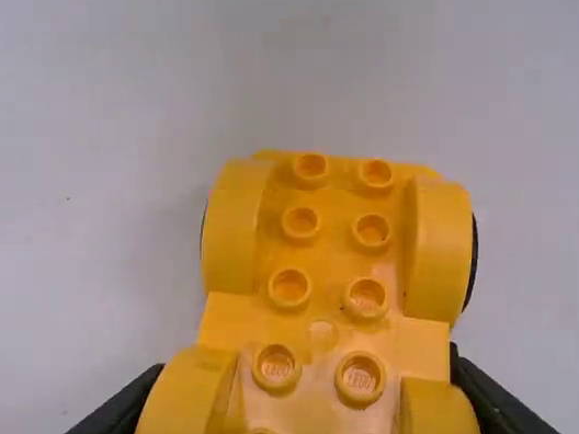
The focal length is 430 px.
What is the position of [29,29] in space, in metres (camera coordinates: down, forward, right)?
(-0.080, 0.187, -0.111)

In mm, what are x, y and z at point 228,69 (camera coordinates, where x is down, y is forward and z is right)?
(-57, 167, -23)

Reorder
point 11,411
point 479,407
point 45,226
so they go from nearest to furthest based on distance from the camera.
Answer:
point 479,407 → point 11,411 → point 45,226

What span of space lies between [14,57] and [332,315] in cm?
17.2

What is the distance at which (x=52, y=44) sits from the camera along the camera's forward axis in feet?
0.592

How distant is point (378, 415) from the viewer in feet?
0.252

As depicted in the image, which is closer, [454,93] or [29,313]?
[29,313]

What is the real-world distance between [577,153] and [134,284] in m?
0.144

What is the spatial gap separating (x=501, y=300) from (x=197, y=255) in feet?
0.276

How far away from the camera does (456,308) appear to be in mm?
86

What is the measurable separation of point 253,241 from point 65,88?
0.398 feet

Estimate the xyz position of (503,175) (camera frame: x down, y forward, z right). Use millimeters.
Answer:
(-13, 133, 68)

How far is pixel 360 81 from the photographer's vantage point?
0.524ft

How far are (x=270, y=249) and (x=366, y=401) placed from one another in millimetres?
37

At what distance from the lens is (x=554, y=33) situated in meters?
0.171

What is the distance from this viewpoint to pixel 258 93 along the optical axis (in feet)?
0.520

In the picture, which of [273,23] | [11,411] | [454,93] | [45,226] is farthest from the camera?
[273,23]

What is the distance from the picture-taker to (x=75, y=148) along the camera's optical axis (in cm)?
14.8

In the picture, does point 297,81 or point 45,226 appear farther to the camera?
point 297,81

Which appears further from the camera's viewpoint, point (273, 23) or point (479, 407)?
point (273, 23)

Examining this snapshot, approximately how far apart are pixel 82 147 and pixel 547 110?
162 mm

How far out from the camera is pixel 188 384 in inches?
2.92

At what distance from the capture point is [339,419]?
77 mm
